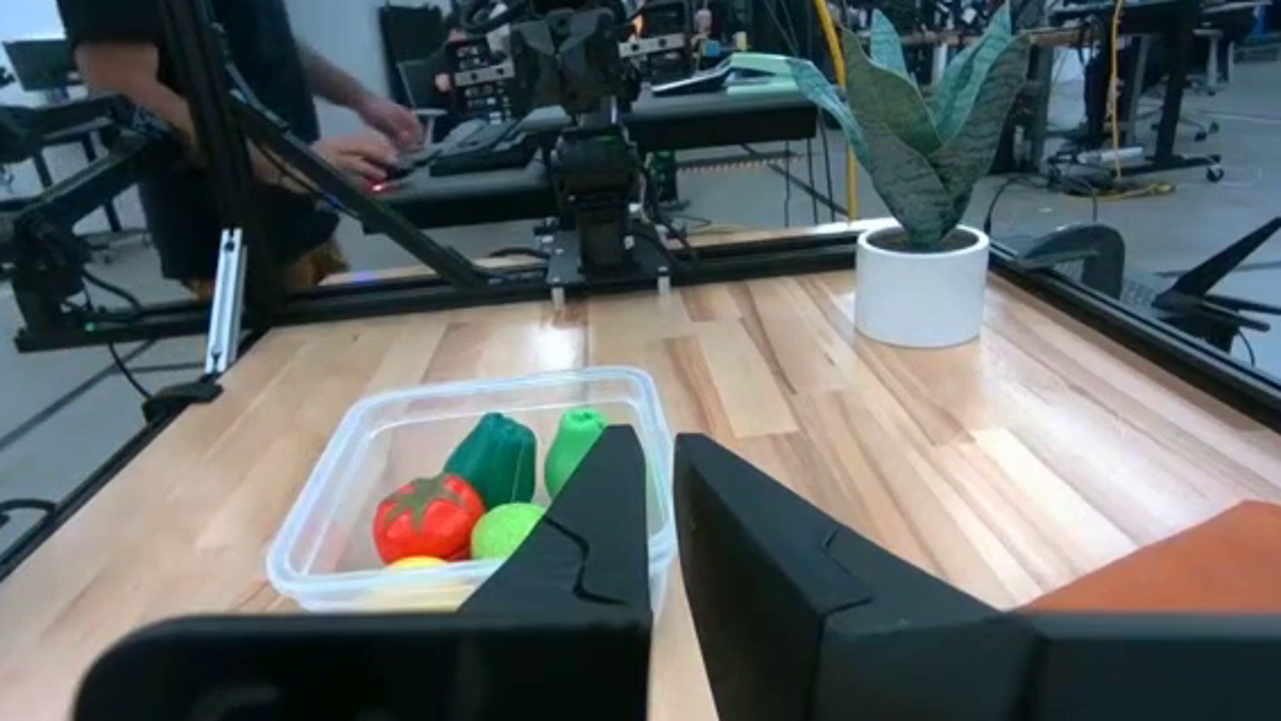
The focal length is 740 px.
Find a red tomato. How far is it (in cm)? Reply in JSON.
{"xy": [427, 515], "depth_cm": 34.3}
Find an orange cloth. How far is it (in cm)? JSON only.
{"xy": [1223, 570], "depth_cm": 30.8}
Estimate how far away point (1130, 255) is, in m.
2.999
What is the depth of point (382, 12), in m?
4.836
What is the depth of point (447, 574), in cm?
27.1
